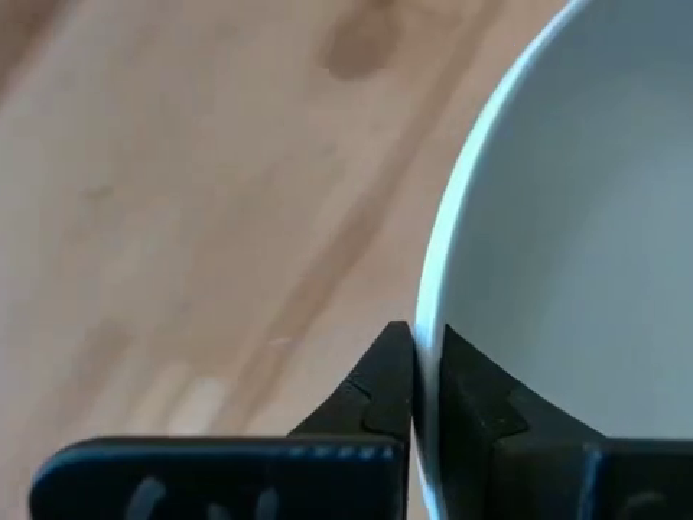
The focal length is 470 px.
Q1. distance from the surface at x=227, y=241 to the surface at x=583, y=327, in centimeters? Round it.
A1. roughly 11 centimeters

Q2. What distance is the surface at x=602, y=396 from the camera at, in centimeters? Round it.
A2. roughly 14 centimeters

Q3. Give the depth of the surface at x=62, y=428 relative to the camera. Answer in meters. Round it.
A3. roughly 0.13 meters

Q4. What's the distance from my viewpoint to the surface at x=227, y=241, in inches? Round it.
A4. roughly 5 inches

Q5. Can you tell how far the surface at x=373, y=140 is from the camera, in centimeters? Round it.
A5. roughly 14 centimeters

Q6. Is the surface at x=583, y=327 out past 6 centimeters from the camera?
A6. yep

